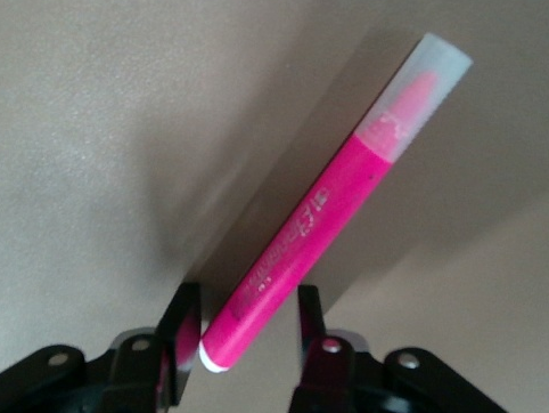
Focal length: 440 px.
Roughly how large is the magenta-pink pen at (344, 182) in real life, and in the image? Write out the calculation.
Actual size ~ 12.9 cm
Endpoints: (204, 363), (451, 46)
Size in pixels = sqrt((451 - 204)**2 + (363 - 46)**2) = 402 px
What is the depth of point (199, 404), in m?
0.176
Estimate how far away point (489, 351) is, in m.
0.173
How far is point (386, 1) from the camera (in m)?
0.122
